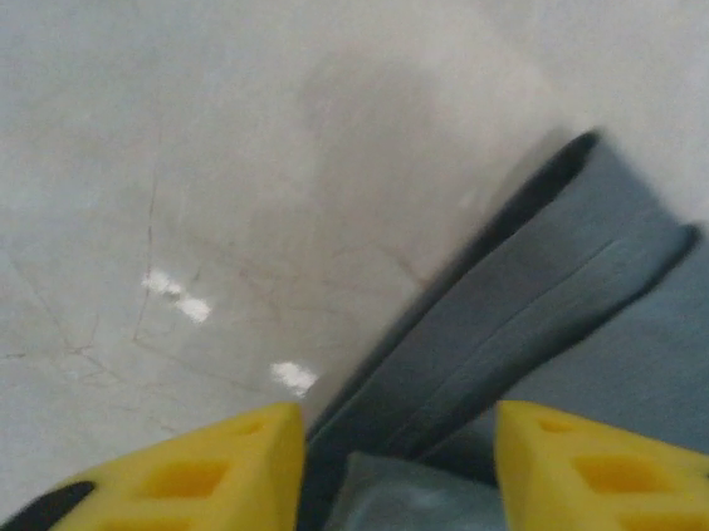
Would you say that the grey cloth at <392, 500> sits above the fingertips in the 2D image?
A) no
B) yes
A) no
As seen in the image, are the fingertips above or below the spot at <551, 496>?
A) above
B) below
A) above
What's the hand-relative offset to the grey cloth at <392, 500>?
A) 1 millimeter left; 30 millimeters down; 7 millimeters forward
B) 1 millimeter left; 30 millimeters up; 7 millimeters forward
A) 1 millimeter left; 30 millimeters down; 7 millimeters forward
